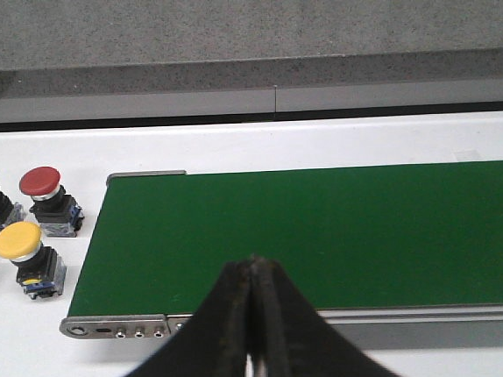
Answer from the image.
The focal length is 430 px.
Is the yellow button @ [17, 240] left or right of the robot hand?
left
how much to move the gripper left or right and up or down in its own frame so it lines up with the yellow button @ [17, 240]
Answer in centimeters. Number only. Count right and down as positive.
(-19.1, 9.5)
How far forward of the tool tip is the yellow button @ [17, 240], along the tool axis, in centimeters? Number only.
23.6
